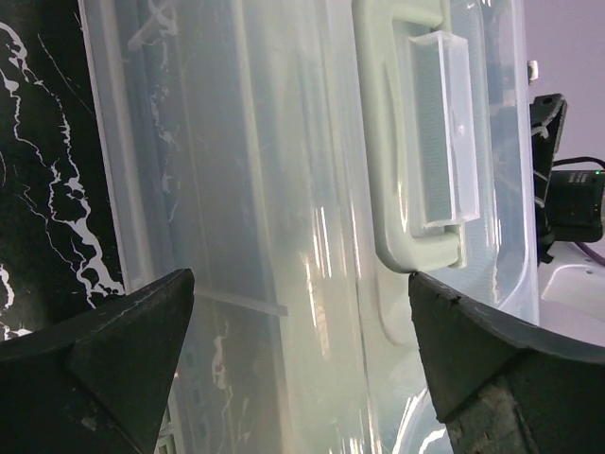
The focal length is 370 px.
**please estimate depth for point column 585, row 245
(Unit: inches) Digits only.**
15.5

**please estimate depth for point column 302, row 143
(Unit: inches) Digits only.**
4.8

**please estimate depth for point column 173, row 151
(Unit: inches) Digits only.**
6.3

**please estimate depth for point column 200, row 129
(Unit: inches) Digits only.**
5.5

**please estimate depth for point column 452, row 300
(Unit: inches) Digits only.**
4.3

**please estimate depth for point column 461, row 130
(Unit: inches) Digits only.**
6.3

